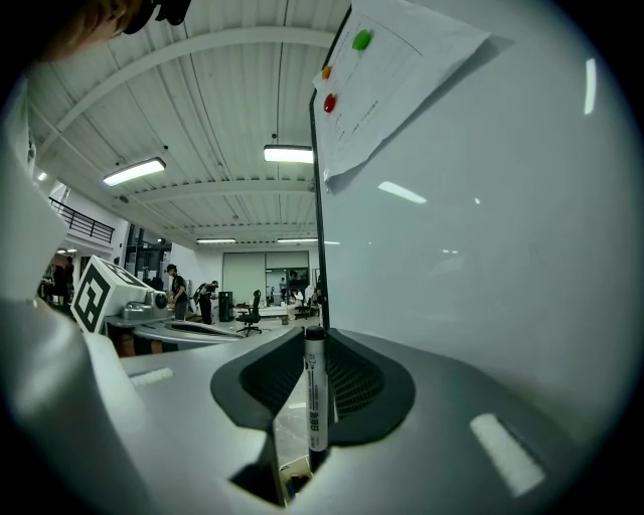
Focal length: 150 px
point (213, 137) vs point (389, 159), which is further away
Answer in JSON.
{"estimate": "point (213, 137)"}
Distance of the black cap seen at (314, 334) from the lens (cm)? Round it. Answer in JSON.
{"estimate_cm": 10}
What's the depth to point (270, 187) (cm)? Round it. Answer in JSON.
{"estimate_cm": 215}
Depth reading at point (329, 254) (cm)? Round it. Answer in JSON.
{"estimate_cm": 19}
30 cm: is point (336, 171) farther than that from the camera? Answer in JSON.
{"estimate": false}
